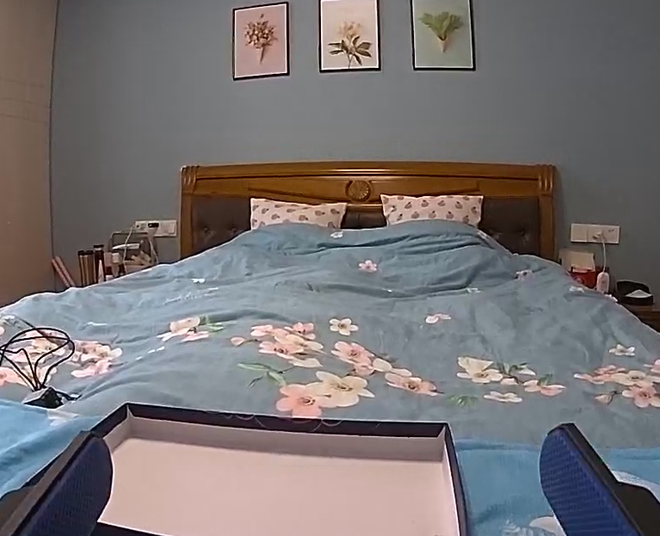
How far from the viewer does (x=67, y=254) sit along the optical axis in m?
2.872

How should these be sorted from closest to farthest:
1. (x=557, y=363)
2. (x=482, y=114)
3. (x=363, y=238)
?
(x=557, y=363)
(x=363, y=238)
(x=482, y=114)

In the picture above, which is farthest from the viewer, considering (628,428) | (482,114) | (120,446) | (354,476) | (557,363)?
(482,114)

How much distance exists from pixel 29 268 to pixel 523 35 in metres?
2.893

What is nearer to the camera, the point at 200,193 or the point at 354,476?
the point at 354,476

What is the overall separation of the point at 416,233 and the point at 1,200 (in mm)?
2147

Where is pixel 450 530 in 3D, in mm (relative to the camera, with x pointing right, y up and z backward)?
(83, -178, -322)

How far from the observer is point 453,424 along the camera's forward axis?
2.104 feet

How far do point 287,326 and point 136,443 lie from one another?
1.920ft

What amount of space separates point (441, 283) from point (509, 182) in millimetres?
808

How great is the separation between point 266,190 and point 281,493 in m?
2.194

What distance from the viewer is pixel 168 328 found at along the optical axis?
108.7cm

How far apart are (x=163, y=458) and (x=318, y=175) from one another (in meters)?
2.121

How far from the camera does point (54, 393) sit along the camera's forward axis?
2.471 ft

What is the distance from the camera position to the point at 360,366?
0.866m

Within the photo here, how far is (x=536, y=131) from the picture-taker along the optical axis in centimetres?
230.1

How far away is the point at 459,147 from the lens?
2384mm

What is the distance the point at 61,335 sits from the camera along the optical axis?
1.120m

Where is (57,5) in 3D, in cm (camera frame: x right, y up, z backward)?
(-167.8, 164.7, -267.4)

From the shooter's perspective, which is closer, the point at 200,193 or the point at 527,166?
the point at 527,166

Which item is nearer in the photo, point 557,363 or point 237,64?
point 557,363

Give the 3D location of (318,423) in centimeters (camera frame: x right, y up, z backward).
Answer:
(-0.9, -13.4, -44.3)

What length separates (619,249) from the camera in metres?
2.293
